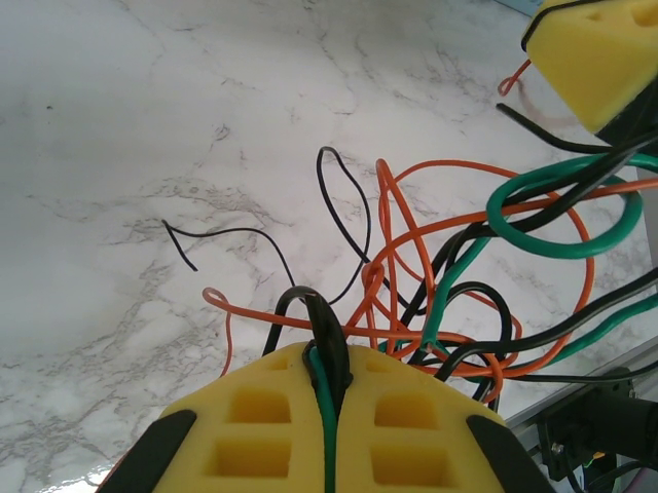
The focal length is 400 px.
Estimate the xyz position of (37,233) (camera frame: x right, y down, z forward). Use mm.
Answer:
(-152, -6, 209)

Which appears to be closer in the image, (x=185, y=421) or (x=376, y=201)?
(x=185, y=421)

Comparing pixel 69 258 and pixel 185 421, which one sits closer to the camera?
pixel 185 421

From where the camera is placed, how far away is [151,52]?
24.8cm

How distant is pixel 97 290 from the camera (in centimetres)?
22.0

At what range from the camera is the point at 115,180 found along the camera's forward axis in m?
0.231

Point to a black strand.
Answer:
[327, 327]

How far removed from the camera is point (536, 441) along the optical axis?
0.407m

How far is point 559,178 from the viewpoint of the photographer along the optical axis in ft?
0.299

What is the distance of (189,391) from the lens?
24.0cm

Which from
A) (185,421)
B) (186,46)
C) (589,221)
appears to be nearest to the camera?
(185,421)

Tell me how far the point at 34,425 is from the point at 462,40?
468mm

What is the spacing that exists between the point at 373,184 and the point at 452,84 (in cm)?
15.5

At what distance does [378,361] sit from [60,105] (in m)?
0.233

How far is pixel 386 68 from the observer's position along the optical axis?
352 mm

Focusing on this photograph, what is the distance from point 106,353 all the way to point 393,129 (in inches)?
10.75

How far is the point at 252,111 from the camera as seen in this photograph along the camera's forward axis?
280 millimetres

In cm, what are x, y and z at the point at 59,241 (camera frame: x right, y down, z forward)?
(-14.4, -0.2, 21.4)

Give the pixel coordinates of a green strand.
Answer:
(327, 416)
